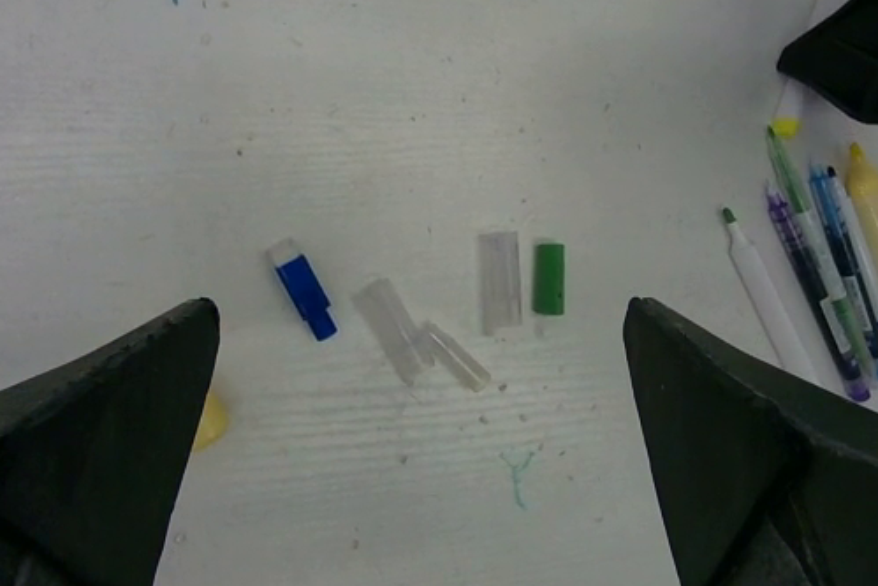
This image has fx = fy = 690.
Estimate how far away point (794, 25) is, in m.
0.353
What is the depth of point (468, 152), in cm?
29.3
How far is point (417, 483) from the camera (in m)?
0.278
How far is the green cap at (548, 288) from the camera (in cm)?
29.7
